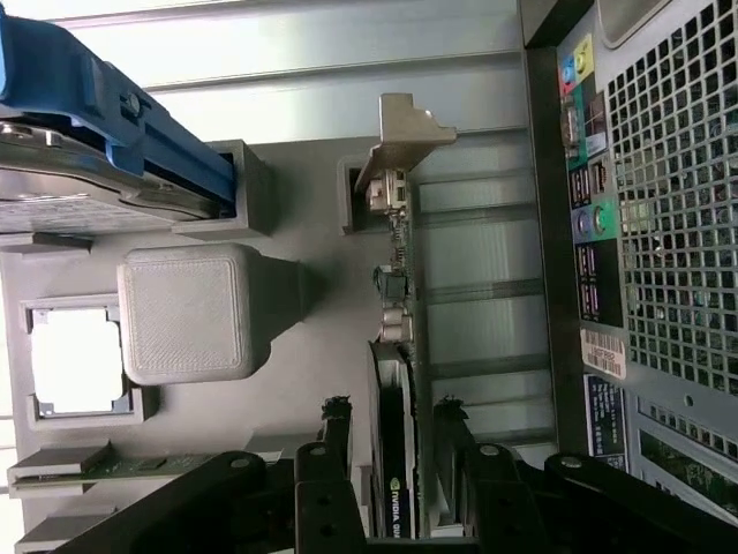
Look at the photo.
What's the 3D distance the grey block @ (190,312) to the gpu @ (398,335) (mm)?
About 89 millimetres, straight-line.
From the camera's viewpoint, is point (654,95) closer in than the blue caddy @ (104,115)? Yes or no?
no
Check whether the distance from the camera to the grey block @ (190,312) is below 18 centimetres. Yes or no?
yes
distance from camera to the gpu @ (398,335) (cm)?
16.6 centimetres from the camera.
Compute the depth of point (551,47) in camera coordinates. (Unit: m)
Point (551,47) sits about 0.216 metres away.
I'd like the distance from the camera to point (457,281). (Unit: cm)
Point (457,281) sits about 23.6 centimetres away.
